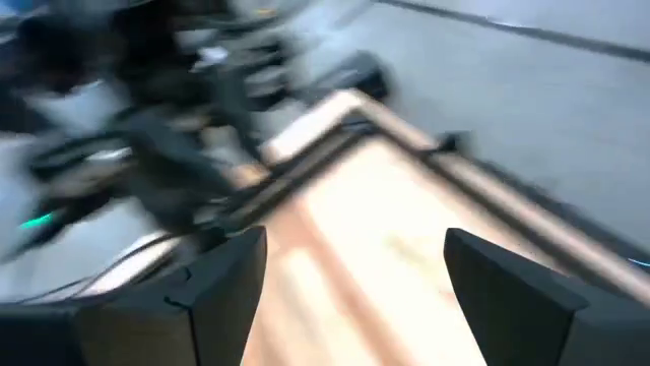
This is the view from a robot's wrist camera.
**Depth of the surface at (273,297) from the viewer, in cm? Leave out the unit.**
49.1

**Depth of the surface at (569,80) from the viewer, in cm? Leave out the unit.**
157.4

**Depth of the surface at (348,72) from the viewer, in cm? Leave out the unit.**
196.4

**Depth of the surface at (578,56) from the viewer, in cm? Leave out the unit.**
164.2

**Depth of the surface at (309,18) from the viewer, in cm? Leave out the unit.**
325.3

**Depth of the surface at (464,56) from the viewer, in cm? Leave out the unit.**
198.9

